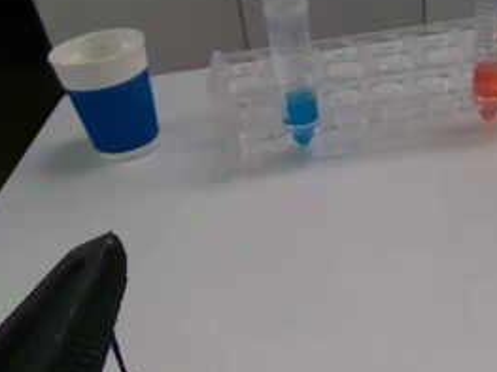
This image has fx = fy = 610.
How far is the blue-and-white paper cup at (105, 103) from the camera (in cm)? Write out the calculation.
Real span ≈ 10.6 cm
Edge pixels: (93, 32), (115, 158)
Apparent span = √((115 - 93)² + (158 - 32)²) = 128 px
Depth = focal length · real span / apparent span = 610 · 10.6 / 128 = 50.5 cm
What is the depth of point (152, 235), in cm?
43.7
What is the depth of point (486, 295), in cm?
34.6
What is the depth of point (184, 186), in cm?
48.2
